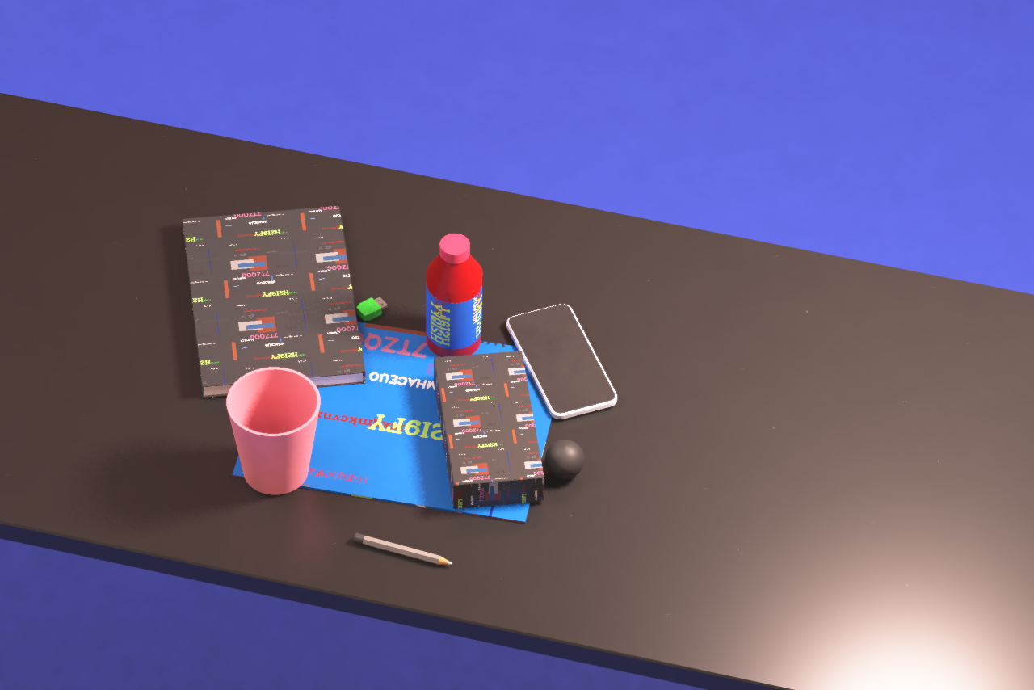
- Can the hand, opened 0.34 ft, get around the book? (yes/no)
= No.
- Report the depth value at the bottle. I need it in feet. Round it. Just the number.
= 13
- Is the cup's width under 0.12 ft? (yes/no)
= No.
